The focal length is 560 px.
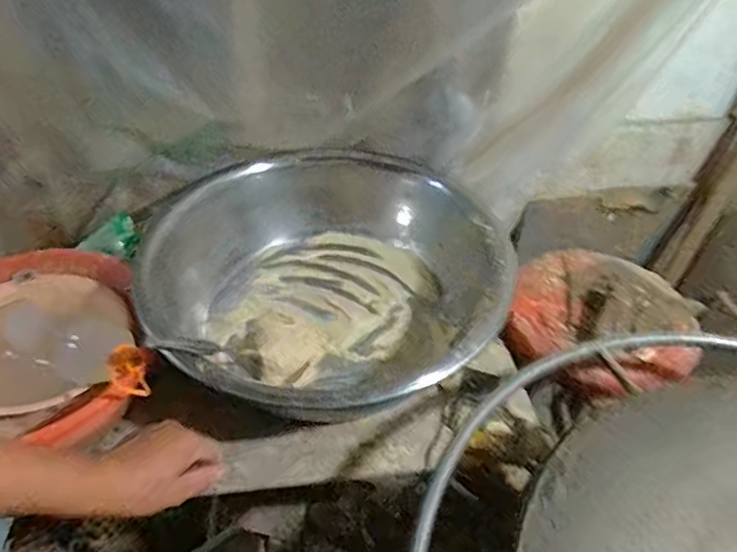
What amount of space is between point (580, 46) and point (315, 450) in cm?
80.3

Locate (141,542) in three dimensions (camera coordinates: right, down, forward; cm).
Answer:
(-49.9, 58.4, 124.5)

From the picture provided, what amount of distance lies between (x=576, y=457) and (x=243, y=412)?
0.470 metres

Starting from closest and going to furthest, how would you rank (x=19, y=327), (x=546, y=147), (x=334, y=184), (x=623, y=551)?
(x=623, y=551) → (x=19, y=327) → (x=546, y=147) → (x=334, y=184)

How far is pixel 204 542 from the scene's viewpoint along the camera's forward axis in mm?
1284

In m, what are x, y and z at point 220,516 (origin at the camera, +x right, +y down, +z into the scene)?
(-0.340, 0.550, 1.304)

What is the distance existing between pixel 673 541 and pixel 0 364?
0.938 metres

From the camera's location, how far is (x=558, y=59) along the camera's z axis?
38.68 inches

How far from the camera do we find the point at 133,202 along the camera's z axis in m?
1.084

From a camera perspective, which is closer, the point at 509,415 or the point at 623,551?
the point at 623,551

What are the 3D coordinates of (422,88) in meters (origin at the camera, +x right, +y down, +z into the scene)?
(0.101, -0.353, 1.042)

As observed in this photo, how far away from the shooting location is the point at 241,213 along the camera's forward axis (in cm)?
110.2

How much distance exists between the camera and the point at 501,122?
41.38 inches

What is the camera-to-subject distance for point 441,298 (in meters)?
1.061

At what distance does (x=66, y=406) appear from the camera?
0.758 metres

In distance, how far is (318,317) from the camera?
1.025 metres

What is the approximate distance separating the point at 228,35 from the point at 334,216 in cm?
39.9

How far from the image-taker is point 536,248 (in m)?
1.237

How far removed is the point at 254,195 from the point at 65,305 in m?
0.389

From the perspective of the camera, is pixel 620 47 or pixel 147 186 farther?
pixel 147 186

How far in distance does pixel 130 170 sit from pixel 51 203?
0.506 feet

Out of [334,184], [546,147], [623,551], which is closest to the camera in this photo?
[623,551]

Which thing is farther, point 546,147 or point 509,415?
point 546,147
